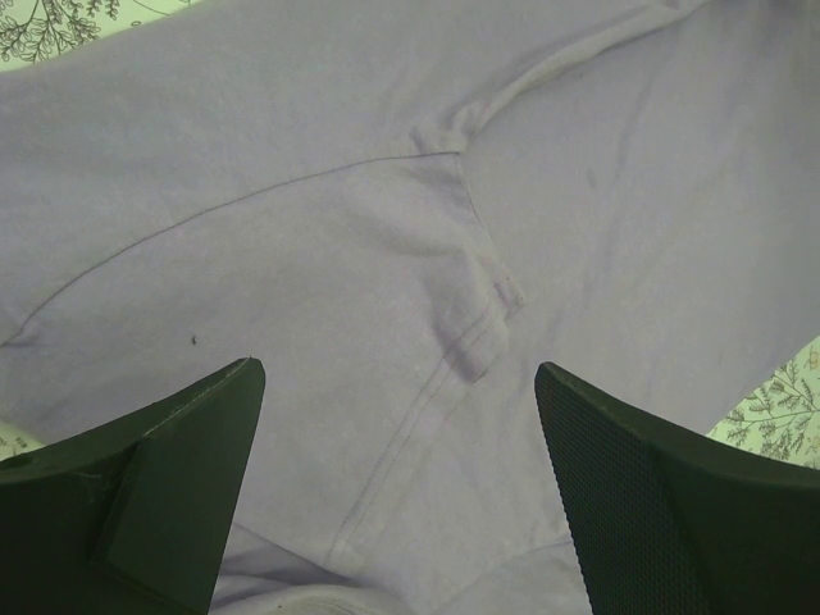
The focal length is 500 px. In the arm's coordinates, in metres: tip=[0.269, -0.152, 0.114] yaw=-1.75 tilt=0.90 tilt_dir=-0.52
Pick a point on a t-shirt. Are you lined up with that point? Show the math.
T-shirt: at (232, 180)
Where the gripper would land if lowered straight down: (317, 340)
Gap right in the image ≈ -0.038 m
Gap up in the image ≈ 0.072 m
Image right, in the arm's axes = (cos(yaw), sin(yaw)) = (cos(-1.75), sin(-1.75)) = (-0.178, -0.984)
Image up, in the arm's axes = (-sin(yaw), cos(yaw)) = (0.984, -0.178)
Move = gap right · image right + gap up · image up = -0.038 · (-0.178, -0.984) + 0.072 · (0.984, -0.178) = (0.078, 0.025) m
New position = tip + move = (0.269, -0.152) + (0.078, 0.025) = (0.347, -0.127) m
Length of the move = √(0.078² + 0.025²) = 0.082 m
Lined up (within 0.02 m)? 0.082 ≥ 0.02, so no
